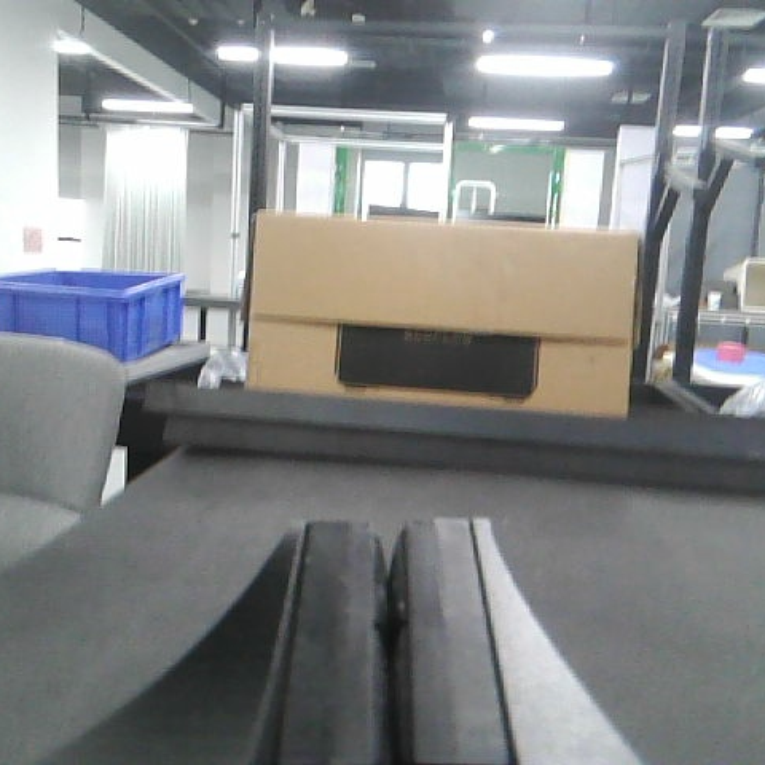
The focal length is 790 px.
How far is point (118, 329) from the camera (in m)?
1.416
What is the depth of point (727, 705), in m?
0.471
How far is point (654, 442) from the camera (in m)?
0.913
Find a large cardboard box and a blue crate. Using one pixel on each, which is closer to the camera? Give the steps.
Large cardboard box: pixel (383, 309), depth ≈ 91.2 cm
Blue crate: pixel (121, 311), depth ≈ 141.3 cm
Compare the depths: 91.2 < 141.3
Closer to the camera: large cardboard box
